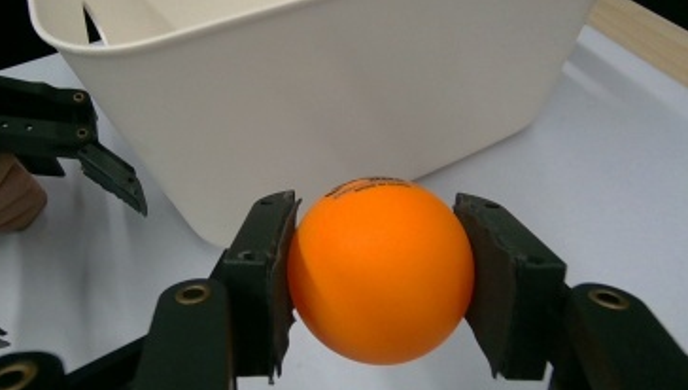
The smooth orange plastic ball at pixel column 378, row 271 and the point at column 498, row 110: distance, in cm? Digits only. 20.1
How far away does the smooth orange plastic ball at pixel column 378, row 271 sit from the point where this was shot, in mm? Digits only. 66
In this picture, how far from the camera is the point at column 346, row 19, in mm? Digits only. 142
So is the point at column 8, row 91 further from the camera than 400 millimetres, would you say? No.
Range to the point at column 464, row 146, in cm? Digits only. 25.4
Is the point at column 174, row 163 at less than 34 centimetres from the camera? Yes.
